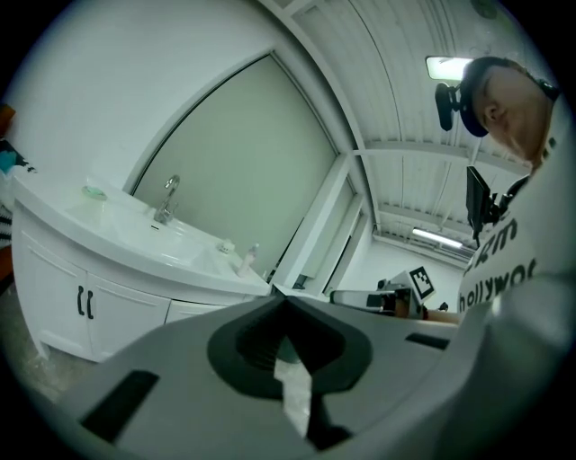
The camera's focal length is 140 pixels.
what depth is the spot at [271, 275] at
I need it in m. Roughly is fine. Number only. 1.59
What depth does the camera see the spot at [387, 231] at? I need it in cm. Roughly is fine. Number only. 361
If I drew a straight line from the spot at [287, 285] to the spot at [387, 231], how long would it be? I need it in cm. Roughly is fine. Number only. 375
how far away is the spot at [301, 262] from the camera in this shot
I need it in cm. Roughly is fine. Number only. 159
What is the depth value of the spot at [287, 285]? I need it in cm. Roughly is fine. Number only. 154
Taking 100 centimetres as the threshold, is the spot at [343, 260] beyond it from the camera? yes
